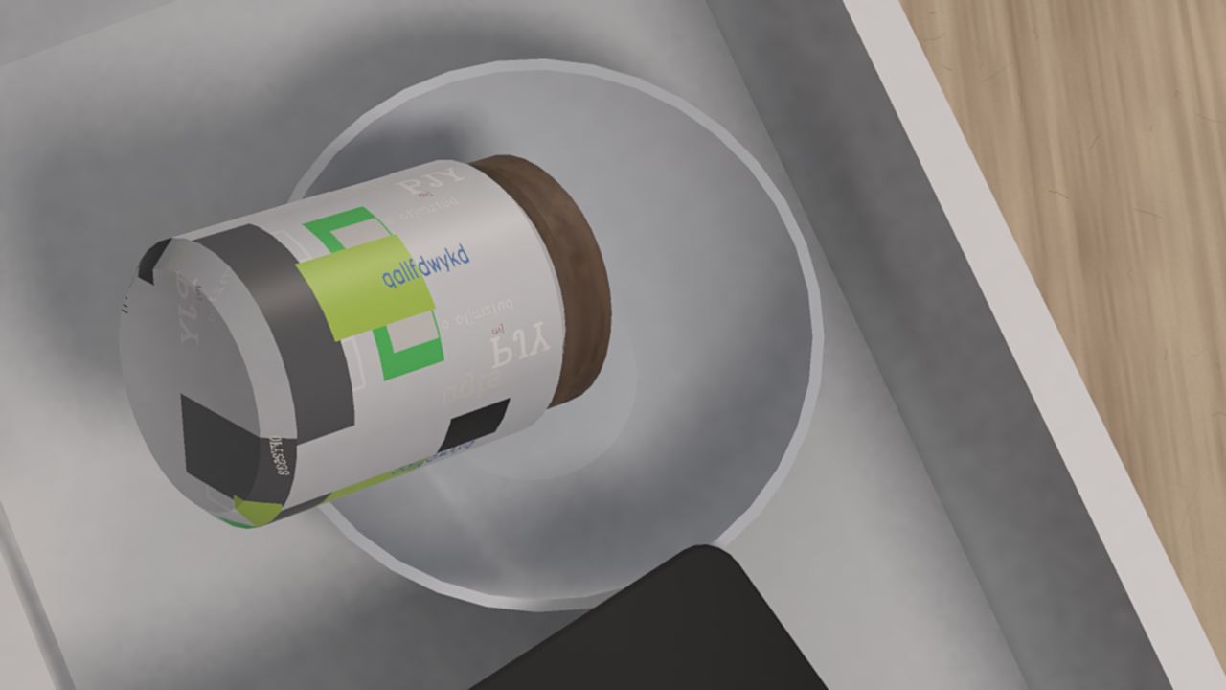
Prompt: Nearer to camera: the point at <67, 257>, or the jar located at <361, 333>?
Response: jar located at <361, 333>

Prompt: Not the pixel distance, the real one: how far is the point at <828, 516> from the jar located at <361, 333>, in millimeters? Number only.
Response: 178

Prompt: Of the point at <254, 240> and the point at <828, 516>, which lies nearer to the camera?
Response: point at <254, 240>

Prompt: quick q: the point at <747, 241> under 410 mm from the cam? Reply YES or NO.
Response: NO

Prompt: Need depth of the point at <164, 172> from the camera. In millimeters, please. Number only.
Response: 804

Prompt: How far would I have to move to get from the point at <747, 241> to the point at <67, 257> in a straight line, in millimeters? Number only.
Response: 186

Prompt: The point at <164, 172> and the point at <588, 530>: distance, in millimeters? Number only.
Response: 155

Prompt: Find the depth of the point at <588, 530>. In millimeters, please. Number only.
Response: 777

